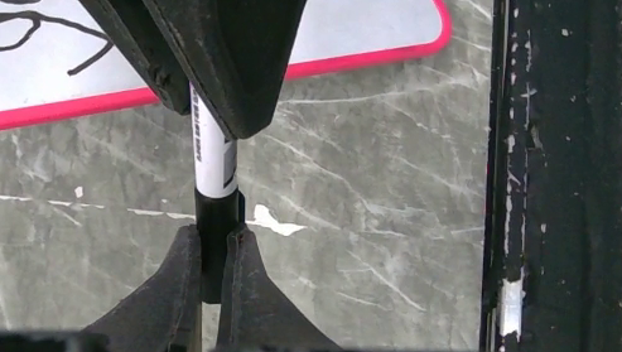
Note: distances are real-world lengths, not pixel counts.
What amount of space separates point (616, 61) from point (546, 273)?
13.0 cm

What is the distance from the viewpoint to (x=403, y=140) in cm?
33.8

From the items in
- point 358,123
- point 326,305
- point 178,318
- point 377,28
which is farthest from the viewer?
point 358,123

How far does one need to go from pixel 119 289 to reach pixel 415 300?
180 millimetres

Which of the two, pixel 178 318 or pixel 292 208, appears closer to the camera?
pixel 178 318

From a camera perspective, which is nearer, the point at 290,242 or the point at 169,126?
the point at 290,242

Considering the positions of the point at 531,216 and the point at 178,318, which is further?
the point at 531,216

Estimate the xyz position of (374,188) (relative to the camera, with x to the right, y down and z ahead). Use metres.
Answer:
(0.037, 0.008, 0.333)

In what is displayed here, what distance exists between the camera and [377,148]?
0.338m

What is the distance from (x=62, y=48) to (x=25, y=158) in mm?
179

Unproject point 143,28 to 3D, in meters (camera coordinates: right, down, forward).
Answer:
(-0.030, -0.026, 0.094)

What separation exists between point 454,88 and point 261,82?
258 mm

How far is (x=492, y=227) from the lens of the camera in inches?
12.71

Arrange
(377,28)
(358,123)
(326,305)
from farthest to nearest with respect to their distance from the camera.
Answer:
(358,123)
(326,305)
(377,28)

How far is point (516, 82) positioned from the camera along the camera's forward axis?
1.111ft

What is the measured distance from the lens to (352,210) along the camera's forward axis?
1.087 ft

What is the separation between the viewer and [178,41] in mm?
85

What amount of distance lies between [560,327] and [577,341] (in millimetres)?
10

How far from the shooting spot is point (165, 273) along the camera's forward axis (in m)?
0.106

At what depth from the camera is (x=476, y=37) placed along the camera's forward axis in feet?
1.141

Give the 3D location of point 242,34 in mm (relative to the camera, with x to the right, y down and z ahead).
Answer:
(-11, -23, 88)

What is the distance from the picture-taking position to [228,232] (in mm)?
134
